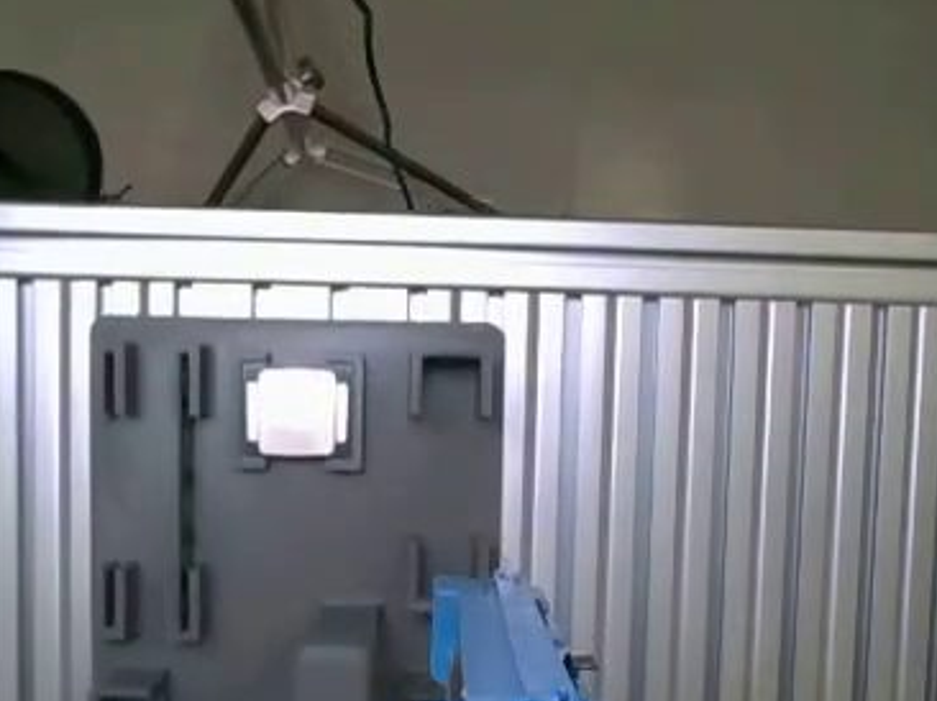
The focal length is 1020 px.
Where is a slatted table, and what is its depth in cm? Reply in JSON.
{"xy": [887, 633], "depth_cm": 52.8}
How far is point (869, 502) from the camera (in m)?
0.53
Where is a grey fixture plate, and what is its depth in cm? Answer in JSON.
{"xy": [275, 579], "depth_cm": 50.7}
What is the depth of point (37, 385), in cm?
50.8
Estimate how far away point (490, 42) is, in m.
1.33
